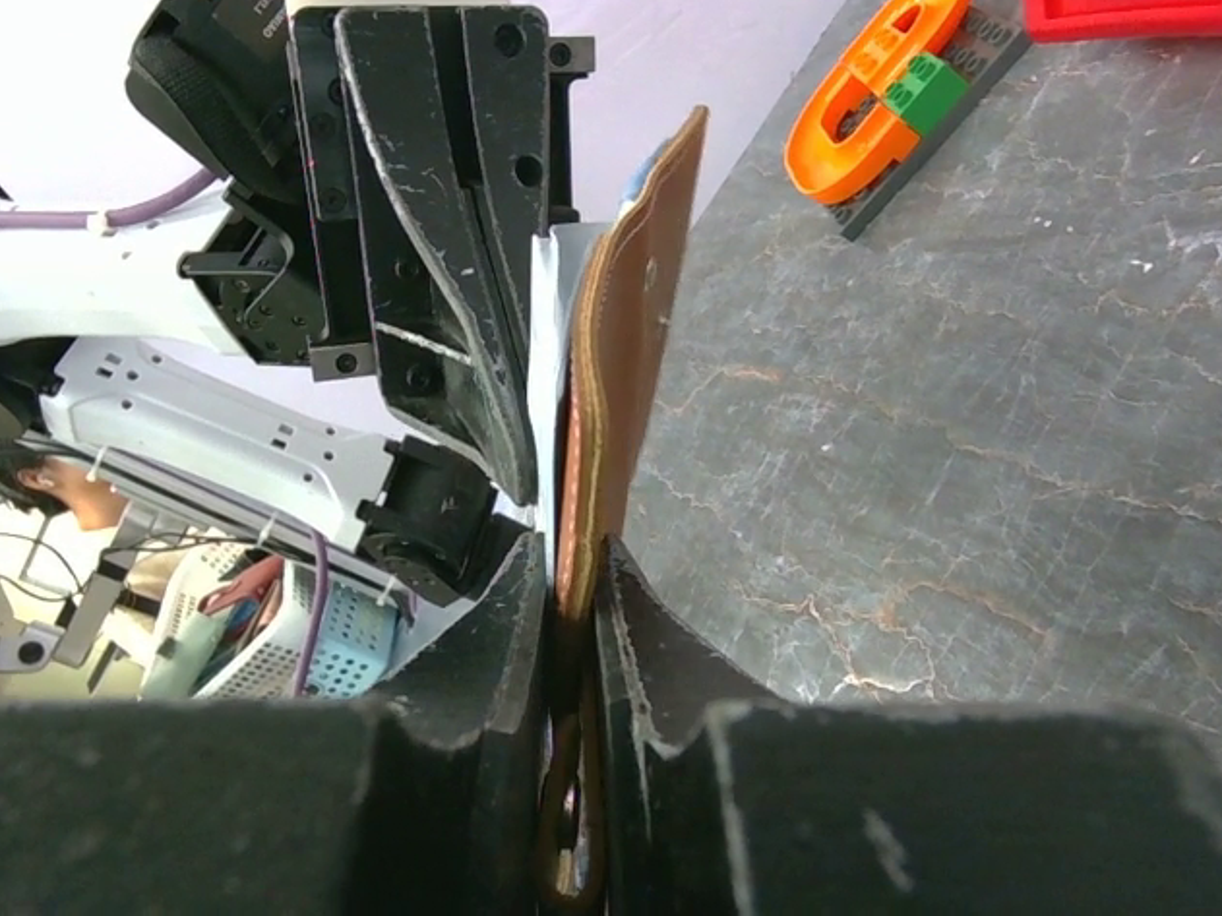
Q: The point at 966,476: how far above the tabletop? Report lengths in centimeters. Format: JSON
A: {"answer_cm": 0.0}
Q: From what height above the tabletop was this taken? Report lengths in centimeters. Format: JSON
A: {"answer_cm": 22.8}
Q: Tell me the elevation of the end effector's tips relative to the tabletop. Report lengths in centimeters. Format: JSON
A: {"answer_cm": 17.3}
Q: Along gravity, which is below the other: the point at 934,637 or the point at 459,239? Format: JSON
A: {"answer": "point at 934,637"}
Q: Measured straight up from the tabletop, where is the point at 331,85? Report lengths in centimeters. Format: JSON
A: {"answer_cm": 25.2}
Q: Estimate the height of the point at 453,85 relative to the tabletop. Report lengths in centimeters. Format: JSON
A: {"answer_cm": 22.7}
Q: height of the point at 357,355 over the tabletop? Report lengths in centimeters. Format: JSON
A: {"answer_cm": 21.5}
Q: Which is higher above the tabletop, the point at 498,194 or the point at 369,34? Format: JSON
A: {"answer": "point at 369,34"}
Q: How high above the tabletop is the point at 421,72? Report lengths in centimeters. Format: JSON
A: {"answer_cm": 23.5}
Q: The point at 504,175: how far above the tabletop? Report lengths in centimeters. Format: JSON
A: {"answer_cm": 20.7}
